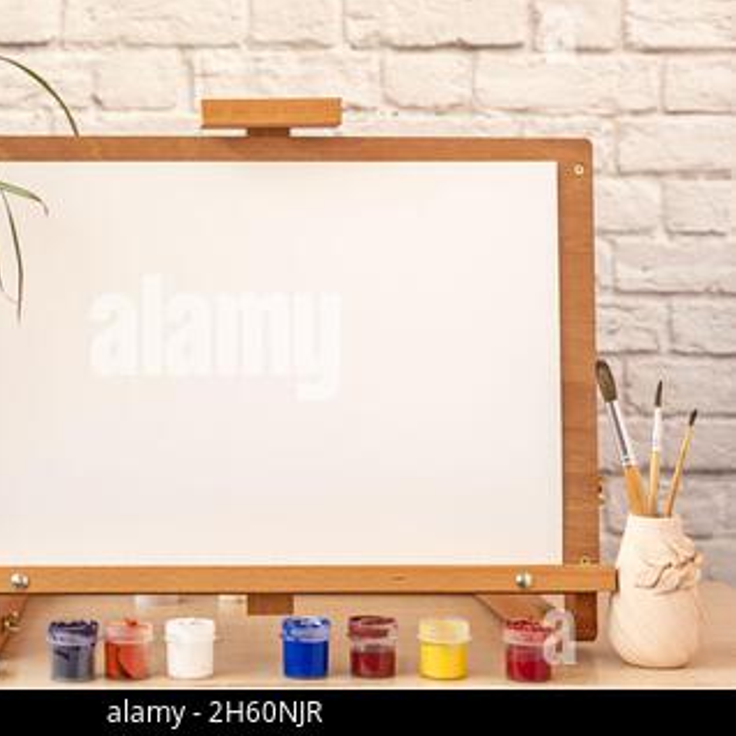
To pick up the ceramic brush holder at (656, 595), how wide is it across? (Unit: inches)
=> 2.3 in
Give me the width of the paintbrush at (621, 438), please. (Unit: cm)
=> 1.0 cm
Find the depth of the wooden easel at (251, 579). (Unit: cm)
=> 156.3 cm
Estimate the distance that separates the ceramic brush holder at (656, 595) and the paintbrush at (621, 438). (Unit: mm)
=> 126 mm
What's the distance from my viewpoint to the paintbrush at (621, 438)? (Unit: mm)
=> 1575 mm
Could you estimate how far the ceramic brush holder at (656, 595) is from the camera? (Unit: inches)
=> 59.4 in
